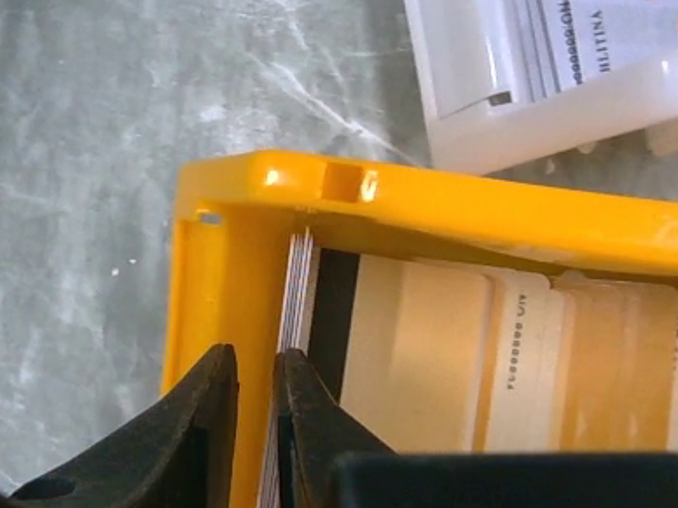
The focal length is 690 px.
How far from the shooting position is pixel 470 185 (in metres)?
0.12

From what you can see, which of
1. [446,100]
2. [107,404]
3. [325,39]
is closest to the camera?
[446,100]

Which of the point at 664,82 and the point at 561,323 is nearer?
the point at 664,82

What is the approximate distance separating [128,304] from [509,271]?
0.397 ft

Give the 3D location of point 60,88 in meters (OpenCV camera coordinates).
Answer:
(-0.093, -0.056, 0.224)

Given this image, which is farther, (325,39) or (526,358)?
(325,39)

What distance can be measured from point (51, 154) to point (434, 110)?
0.13 meters

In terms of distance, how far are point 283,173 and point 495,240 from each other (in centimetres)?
3.9

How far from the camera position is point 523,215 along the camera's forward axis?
0.12 meters

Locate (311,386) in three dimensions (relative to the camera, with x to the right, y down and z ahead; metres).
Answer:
(-0.005, 0.022, 0.113)

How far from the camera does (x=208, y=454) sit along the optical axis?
9.6 cm

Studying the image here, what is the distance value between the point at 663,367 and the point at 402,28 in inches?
4.44

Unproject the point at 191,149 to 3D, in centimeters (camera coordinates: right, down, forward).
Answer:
(-4.7, -3.3, 21.4)

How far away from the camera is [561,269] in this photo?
0.566 feet

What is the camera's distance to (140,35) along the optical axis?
0.22 meters

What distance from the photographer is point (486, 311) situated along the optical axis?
0.17 meters

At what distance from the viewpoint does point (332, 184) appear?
124mm

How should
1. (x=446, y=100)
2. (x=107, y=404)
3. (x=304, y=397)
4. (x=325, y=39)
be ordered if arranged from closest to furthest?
1. (x=304, y=397)
2. (x=446, y=100)
3. (x=325, y=39)
4. (x=107, y=404)

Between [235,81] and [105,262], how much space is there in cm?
7.3

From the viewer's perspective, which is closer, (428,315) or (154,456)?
(154,456)

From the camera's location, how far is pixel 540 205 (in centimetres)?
11.5

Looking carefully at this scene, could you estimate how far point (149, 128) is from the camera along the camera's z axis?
217 mm

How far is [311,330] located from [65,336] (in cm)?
9.7
